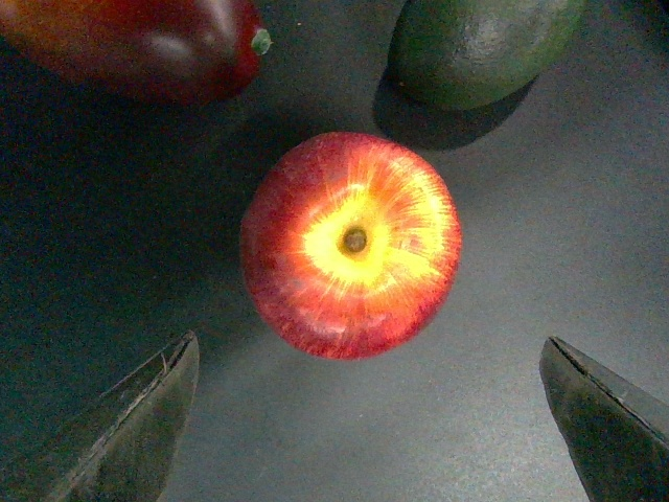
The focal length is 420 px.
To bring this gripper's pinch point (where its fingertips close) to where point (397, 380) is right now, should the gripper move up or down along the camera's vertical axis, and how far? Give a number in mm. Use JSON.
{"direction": "down", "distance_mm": 34}

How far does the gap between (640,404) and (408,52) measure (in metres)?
0.133

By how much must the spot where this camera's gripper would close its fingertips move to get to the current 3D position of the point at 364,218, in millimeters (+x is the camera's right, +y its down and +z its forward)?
(1, -34, 22)

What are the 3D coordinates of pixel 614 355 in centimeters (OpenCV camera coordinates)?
(12.7, 4.5, 18.7)

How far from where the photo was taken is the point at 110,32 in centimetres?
13.4

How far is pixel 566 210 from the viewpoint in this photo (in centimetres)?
19.1

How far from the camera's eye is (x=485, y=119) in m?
0.194

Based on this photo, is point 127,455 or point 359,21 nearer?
point 127,455

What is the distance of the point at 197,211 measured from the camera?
0.196 metres

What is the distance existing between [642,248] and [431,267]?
0.132 meters

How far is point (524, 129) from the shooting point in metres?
0.193

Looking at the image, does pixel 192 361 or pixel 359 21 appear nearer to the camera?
pixel 192 361

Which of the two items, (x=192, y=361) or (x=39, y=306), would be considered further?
(x=39, y=306)

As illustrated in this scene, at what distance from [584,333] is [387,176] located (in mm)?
132

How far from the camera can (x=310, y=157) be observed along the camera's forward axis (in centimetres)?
12.6

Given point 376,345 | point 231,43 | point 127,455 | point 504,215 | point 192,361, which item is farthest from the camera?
point 504,215

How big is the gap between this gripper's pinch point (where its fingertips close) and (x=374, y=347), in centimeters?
2.4

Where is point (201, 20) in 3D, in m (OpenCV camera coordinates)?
(-0.046, -0.081, 0.141)

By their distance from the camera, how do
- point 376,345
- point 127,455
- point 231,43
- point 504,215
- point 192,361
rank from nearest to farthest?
1. point 127,455
2. point 192,361
3. point 376,345
4. point 231,43
5. point 504,215

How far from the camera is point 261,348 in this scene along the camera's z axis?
19.2 cm

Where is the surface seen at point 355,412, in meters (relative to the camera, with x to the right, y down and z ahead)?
(0.010, 0.071, 0.189)

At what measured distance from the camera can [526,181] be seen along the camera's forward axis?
19.2cm

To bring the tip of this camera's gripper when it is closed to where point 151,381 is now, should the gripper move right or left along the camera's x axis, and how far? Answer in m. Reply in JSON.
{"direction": "left", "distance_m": 0.043}

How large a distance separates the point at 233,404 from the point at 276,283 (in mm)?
96

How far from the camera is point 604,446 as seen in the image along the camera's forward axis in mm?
79

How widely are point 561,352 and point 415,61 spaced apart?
0.114m

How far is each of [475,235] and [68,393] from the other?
204 mm
